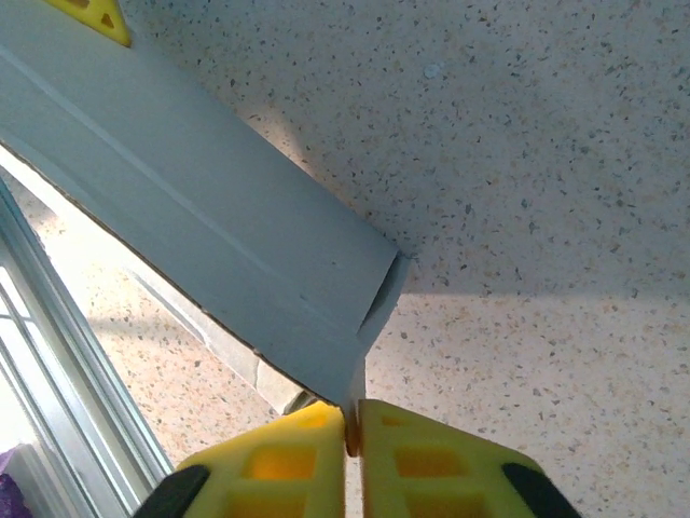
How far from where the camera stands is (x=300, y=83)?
23.6cm

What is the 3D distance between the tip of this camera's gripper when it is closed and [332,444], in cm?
2.4

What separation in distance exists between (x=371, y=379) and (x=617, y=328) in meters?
0.12

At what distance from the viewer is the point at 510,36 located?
0.20 meters

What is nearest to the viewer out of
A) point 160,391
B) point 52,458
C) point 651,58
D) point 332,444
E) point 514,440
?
point 332,444

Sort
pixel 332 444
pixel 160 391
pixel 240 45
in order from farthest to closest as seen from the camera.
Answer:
pixel 160 391 > pixel 240 45 > pixel 332 444

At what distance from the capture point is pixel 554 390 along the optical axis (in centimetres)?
20.7

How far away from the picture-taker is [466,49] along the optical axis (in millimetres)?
207

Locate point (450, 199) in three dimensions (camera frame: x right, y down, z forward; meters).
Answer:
(0.053, -0.033, 0.216)

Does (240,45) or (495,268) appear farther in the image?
(240,45)

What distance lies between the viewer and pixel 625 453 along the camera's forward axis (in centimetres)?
19.9

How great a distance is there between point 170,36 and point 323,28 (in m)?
0.10

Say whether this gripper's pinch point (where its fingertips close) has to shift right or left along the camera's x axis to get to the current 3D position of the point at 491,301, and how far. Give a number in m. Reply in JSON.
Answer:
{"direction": "right", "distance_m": 0.072}

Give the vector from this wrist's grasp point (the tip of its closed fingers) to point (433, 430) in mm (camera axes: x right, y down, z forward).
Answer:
(14, -5, -19)

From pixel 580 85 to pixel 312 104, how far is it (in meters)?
0.13

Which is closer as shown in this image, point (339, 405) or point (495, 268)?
point (339, 405)

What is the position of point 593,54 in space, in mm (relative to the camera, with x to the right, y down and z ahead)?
(113, -95, 191)

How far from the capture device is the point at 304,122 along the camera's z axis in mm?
237

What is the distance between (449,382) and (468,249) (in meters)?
0.07

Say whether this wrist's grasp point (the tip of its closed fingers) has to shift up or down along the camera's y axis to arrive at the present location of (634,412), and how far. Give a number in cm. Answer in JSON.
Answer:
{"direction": "down", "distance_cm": 3.6}

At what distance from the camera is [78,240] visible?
297 mm

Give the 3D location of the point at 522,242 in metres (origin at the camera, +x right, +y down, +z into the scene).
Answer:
(0.086, -0.010, 0.206)

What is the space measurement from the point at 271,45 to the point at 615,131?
0.18 m

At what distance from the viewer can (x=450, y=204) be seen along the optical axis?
0.708 feet

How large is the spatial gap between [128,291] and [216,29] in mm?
178

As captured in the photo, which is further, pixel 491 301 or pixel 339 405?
pixel 491 301

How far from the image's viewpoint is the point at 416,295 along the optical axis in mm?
225
